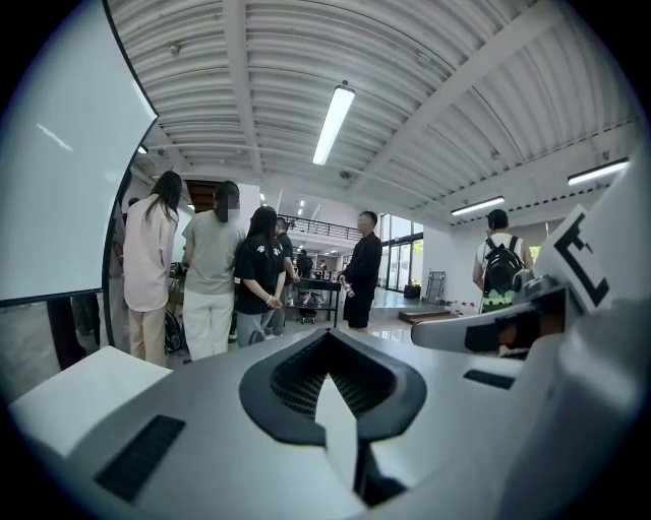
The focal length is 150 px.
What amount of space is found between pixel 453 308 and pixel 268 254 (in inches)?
201.51

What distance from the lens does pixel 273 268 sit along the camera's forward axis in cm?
113.2

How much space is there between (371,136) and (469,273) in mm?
4428

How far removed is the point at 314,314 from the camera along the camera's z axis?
9.265 feet

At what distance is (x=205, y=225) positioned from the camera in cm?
81.1

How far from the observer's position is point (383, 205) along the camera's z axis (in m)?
3.51

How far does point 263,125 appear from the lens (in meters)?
1.64

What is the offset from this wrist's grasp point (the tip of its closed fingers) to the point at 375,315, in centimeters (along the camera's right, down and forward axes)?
(115.0, 128.1, 326.8)

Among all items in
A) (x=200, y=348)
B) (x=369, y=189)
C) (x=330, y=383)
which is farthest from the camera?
(x=369, y=189)

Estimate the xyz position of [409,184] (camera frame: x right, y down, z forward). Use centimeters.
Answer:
(162.8, -145.8, 262.7)

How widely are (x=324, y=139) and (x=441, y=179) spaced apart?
2218 millimetres

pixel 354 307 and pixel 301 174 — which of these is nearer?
pixel 354 307

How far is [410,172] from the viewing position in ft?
7.48

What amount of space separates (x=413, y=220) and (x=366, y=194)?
156.6cm

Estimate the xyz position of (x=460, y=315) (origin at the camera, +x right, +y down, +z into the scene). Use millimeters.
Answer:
(3681, 1570, 3288)

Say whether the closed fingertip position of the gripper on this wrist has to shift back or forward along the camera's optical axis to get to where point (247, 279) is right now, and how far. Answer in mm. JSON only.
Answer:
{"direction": "forward", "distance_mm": 872}

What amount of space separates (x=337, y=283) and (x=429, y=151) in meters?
2.60

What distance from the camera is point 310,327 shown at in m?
2.59

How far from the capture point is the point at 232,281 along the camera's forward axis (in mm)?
992

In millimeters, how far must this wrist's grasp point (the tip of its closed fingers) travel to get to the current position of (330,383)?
666

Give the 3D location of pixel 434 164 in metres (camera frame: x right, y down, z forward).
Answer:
(1.728, -1.510, 1.917)

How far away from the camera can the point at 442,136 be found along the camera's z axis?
4.508 feet

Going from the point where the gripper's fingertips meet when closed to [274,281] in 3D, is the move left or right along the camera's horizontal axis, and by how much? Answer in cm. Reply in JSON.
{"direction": "left", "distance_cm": 41.1}

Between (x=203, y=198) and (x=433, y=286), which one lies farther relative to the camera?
(x=433, y=286)

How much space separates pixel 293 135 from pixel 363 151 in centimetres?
107.1

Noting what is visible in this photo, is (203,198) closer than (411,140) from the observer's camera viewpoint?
No

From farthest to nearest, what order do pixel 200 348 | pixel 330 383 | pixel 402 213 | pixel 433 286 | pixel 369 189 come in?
pixel 433 286, pixel 402 213, pixel 369 189, pixel 200 348, pixel 330 383
